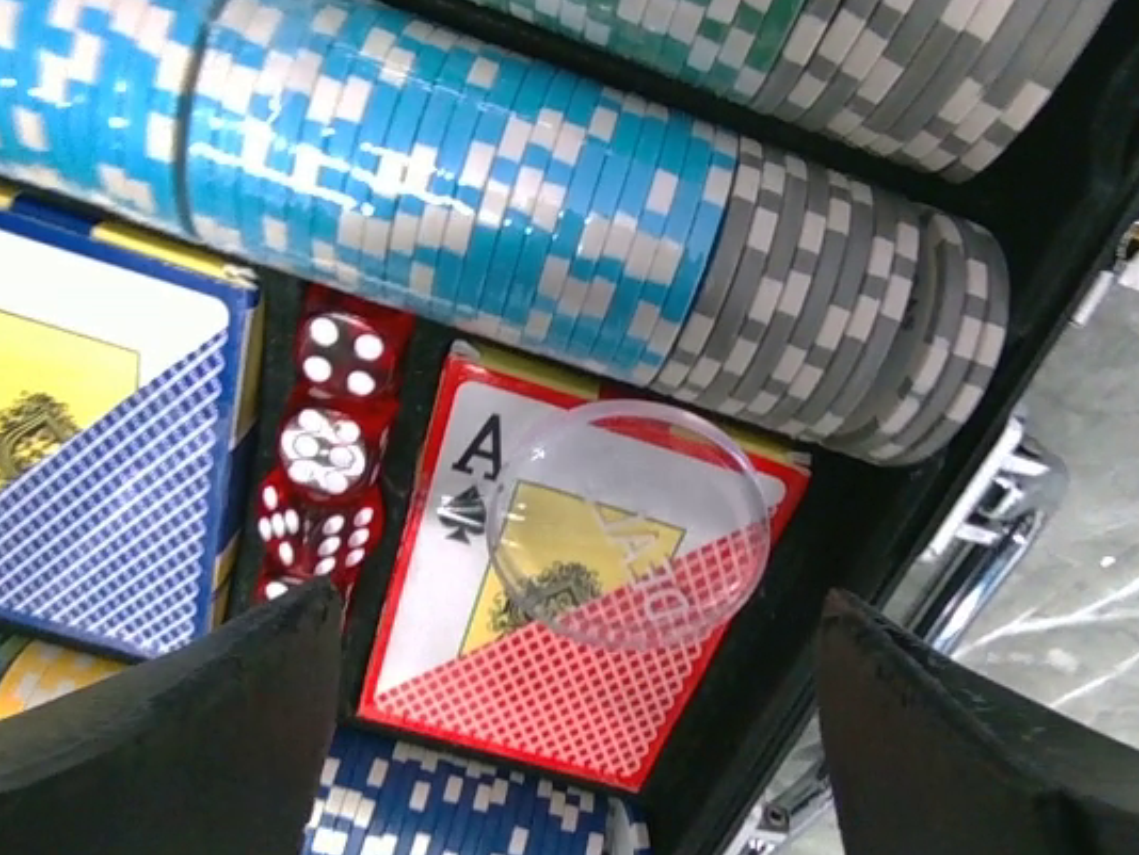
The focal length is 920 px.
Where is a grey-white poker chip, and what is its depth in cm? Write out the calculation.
Location: (736, 350)
Edges: (716, 407), (809, 171)
Span in pixels = sqrt((809 - 716)**2 + (407 - 171)**2) = 254 px
True span ~ 3.5 cm
Distance = focal length * true span / span in pixels = 920 * 3.5 / 254 = 12.7 cm
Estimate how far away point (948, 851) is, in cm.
8.9
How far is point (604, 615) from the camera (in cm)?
17.7
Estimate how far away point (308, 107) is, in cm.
11.4
